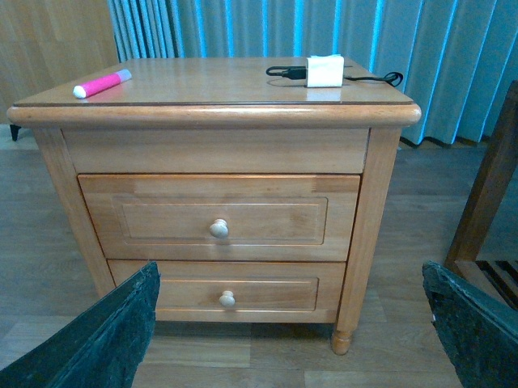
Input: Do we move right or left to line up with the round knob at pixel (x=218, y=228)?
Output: left
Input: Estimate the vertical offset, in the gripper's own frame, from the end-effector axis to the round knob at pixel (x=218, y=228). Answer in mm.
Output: 184 mm down
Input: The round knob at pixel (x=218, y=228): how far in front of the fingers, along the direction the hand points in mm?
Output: 280 mm
